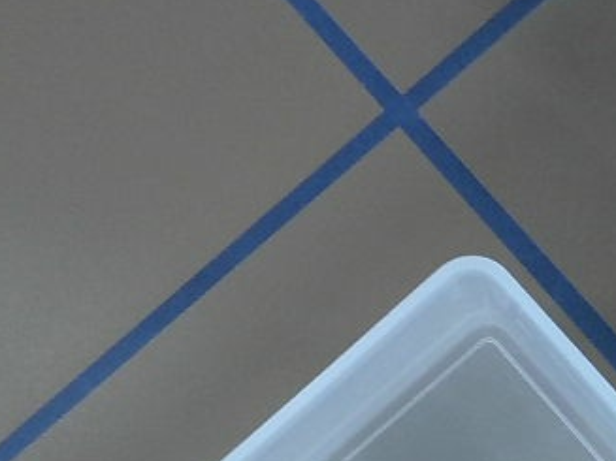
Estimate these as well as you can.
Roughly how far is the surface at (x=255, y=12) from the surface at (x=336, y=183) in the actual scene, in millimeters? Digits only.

91

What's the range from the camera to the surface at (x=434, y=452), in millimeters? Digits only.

353

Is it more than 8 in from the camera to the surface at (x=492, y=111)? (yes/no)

yes

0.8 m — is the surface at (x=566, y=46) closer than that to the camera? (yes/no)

yes

